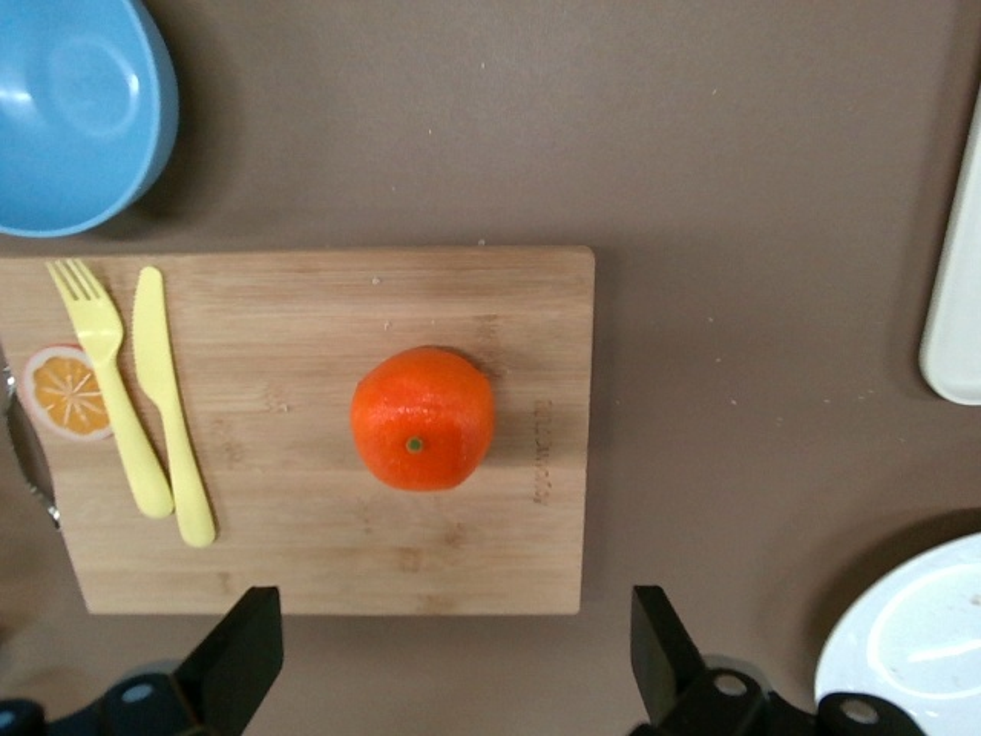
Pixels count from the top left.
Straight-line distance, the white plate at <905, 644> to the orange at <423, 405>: 0.382 meters.
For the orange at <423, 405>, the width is 0.071 meters.
